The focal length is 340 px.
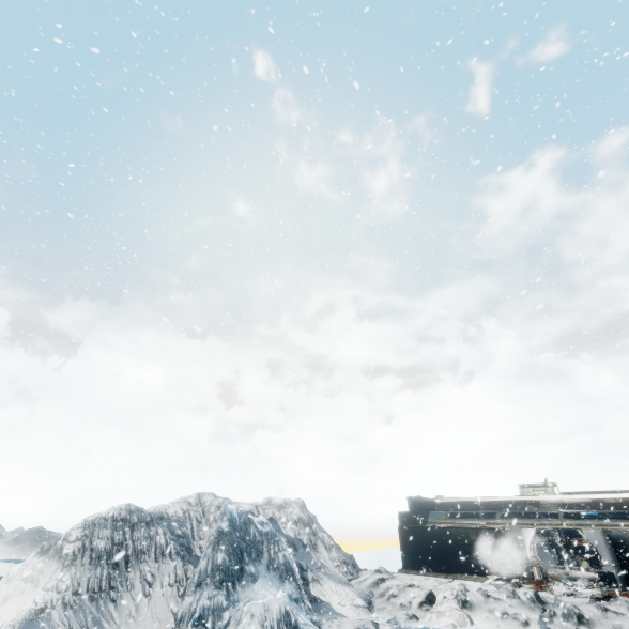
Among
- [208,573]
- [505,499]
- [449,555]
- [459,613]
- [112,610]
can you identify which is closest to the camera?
[112,610]

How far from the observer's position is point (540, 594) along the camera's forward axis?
1787cm

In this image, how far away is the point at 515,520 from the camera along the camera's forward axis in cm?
2215

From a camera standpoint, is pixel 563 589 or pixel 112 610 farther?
pixel 563 589

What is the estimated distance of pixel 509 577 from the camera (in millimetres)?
20475

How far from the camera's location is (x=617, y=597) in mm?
15956

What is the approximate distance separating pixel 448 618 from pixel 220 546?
12253 mm

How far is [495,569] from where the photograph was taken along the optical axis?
2132 centimetres

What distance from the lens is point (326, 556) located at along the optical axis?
77.0 feet

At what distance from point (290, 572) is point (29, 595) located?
12197 millimetres

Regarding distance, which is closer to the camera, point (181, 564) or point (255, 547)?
point (181, 564)

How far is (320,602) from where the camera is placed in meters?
18.5

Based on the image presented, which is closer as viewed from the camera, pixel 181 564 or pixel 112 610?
pixel 112 610

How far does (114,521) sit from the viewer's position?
1852 centimetres

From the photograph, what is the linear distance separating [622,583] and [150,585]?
79.8 ft

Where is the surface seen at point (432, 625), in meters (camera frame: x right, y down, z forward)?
(5.65, 15.09, 16.27)

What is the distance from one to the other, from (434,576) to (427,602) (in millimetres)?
5502

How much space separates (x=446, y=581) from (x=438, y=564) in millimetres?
2641

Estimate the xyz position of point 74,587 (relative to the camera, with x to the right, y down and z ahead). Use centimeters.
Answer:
(-1081, 1242, 1496)

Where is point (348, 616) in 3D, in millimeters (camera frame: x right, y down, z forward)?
(1699, 15681, 17320)

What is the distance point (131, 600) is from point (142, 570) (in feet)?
5.02

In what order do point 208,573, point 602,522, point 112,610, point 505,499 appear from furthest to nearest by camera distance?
point 505,499
point 602,522
point 208,573
point 112,610

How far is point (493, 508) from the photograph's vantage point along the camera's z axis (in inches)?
962
